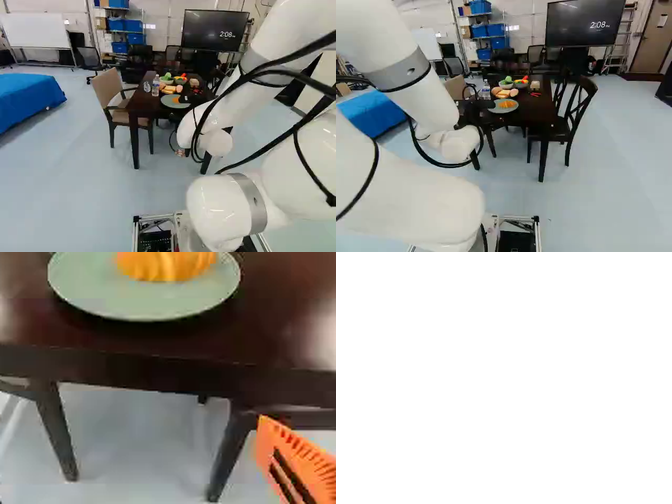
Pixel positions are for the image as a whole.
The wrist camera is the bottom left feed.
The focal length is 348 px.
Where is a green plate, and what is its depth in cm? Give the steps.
Pixel: (92, 283)
Endpoints: (46, 275), (239, 275)
Apparent span = 239 − 46 = 193 px
Physical span ≈ 24.8 cm
Distance = focal length × physical span ÷ apparent span = 348 × 24.8 ÷ 193 = 44.7 cm
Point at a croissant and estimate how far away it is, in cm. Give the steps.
Pixel: (165, 260)
Endpoints: (116, 258), (216, 258)
Apparent span = 216 − 116 = 100 px
Physical span ≈ 13.5 cm
Distance = focal length × physical span ÷ apparent span = 348 × 13.5 ÷ 100 = 47.0 cm
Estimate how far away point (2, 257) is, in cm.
52.4
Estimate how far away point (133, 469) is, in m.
1.02
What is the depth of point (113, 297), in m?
0.43
